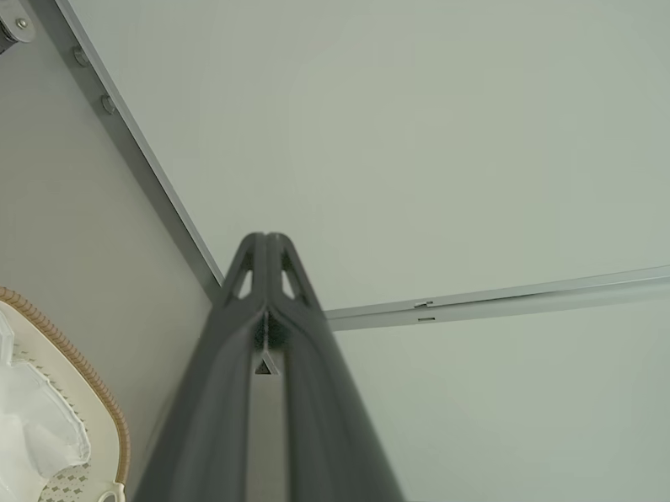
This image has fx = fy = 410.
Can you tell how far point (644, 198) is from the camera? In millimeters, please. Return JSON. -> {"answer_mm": 699}
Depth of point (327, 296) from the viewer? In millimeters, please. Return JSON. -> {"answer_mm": 885}
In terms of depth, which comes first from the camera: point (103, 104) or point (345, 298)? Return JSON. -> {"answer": "point (103, 104)"}
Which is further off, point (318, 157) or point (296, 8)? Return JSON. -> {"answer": "point (318, 157)"}
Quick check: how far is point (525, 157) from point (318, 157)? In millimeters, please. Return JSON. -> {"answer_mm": 309}
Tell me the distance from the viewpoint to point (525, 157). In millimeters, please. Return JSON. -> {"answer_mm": 671}
